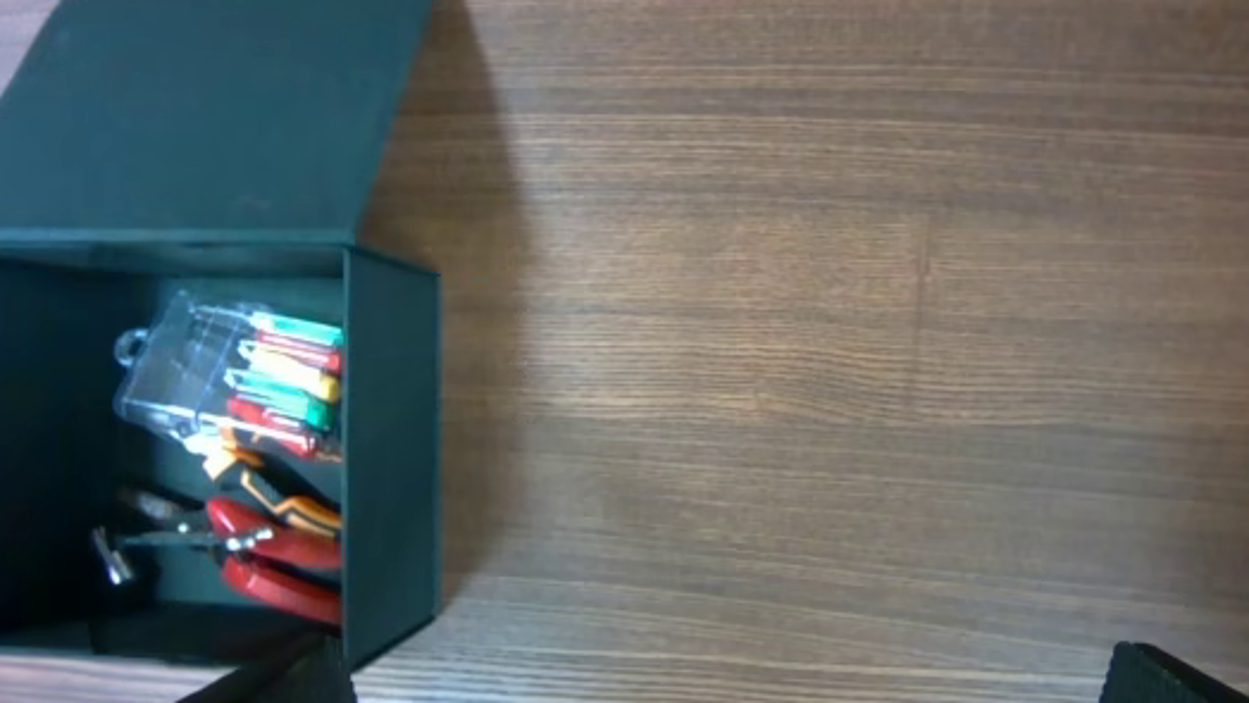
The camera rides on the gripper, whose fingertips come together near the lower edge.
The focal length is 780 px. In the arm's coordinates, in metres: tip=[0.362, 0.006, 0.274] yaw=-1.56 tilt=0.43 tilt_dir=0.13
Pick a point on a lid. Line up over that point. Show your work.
Lid: at (189, 122)
Spot straight below the gripper: (764, 462)
Offset right in the picture ≈ -0.260 m
Offset up in the picture ≈ 0.155 m
Picture right, in the arm's axes = (cos(yaw), sin(yaw)) = (cos(-1.56), sin(-1.56)) = (0.011, -1.000)
Picture up, in the arm's axes = (-sin(yaw), cos(yaw)) = (1.000, 0.011)
Move = offset right × picture right + offset up × picture up = -0.260 × (0.011, -1.000) + 0.155 × (1.000, 0.011) = (0.152, 0.262) m
Goal = tip + move = (0.362, 0.006) + (0.152, 0.262) = (0.514, 0.268) m
Length of the move = √(0.152² + 0.262²) = 0.303 m
Lined up before the move (within 0.02 m)? 0.303 ≥ 0.02, so no
